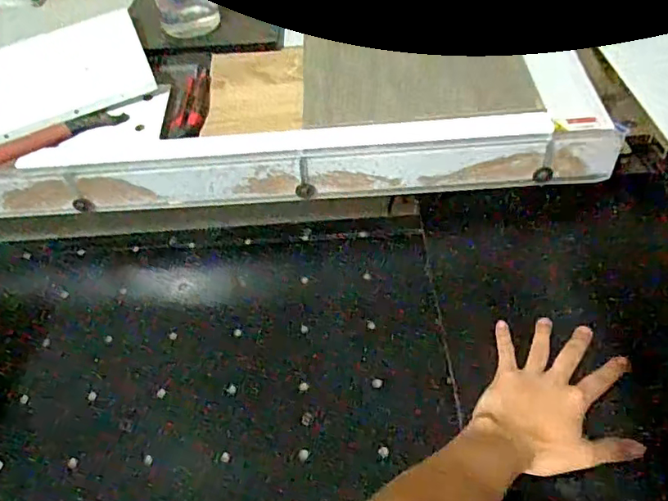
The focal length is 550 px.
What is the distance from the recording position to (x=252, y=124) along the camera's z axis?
71.1cm

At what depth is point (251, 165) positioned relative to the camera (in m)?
0.678

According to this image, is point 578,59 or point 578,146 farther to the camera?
point 578,59

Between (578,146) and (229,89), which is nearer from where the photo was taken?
(578,146)

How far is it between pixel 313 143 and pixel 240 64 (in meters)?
0.199

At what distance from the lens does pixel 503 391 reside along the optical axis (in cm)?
53.7

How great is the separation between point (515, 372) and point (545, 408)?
0.144 feet

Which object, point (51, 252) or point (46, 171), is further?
point (51, 252)

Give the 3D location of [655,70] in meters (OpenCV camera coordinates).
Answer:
(0.335, -0.188, 0.594)

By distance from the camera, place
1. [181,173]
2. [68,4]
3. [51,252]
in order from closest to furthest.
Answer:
[181,173] → [51,252] → [68,4]

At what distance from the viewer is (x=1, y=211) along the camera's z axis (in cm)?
68.4

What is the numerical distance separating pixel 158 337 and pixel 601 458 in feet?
1.560

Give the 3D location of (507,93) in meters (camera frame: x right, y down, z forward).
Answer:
(0.224, -0.203, 0.723)

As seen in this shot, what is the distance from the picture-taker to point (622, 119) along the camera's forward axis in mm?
764

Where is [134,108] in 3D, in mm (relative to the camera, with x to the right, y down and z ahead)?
(-272, -194, 735)

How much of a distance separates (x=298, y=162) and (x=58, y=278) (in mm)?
380

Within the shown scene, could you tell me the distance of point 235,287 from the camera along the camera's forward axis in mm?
726

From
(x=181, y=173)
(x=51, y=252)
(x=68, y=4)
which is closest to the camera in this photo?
(x=181, y=173)

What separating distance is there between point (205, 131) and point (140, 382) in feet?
1.058

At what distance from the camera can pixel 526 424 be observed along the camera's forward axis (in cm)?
51.9

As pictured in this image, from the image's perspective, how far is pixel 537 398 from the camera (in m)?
0.531

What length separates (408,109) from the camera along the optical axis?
0.693 meters

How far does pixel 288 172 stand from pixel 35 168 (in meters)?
0.317
